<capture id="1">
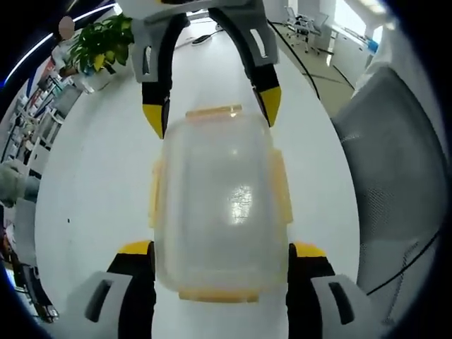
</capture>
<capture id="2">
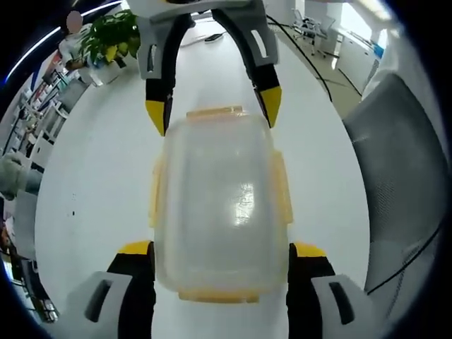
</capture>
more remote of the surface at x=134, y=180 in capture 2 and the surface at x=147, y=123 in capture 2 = the surface at x=147, y=123 in capture 2
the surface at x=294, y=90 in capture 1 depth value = 254 millimeters
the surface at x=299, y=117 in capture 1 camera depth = 224 millimeters
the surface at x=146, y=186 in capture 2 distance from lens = 209 millimeters
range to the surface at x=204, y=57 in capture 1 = 358 millimeters
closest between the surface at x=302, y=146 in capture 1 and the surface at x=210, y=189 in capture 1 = the surface at x=210, y=189 in capture 1
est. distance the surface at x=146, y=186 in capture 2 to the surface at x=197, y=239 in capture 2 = 123 millimeters
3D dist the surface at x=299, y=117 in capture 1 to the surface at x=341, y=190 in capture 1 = 140 millimeters
